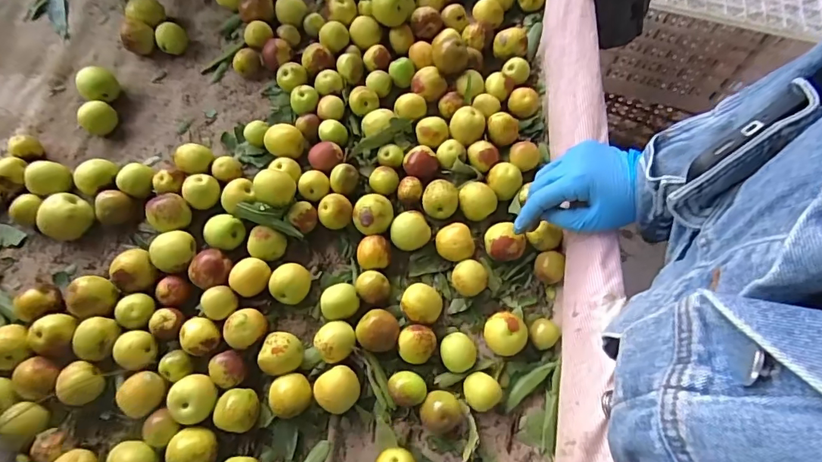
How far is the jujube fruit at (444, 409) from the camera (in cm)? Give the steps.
Edges: (419, 412), (462, 412)
True size ≈ 4.0 cm
Size in pixels = 462 − 419 = 43 px
Focal length ≈ 470 px
Distance from the camera = focal length × true size / size in pixels = 470 × 4.0 / 43 = 43.7 cm
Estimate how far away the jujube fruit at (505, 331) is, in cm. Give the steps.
Edges: (483, 334), (528, 334)
True size ≈ 4.4 cm
Size in pixels = 528 − 483 = 45 px
Distance from the camera = focal length × true size / size in pixels = 470 × 4.4 / 45 = 46.0 cm
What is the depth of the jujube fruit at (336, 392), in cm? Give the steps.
Edges: (338, 365), (338, 414)
True size ≈ 4.6 cm
Size in pixels = 414 − 365 = 49 px
Distance from the camera = focal length × true size / size in pixels = 470 × 4.6 / 49 = 44.1 cm
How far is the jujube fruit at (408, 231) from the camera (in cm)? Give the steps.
Edges: (389, 231), (431, 231)
True size ≈ 4.3 cm
Size in pixels = 431 − 389 = 42 px
Distance from the camera = focal length × true size / size in pixels = 470 × 4.3 / 42 = 48.1 cm
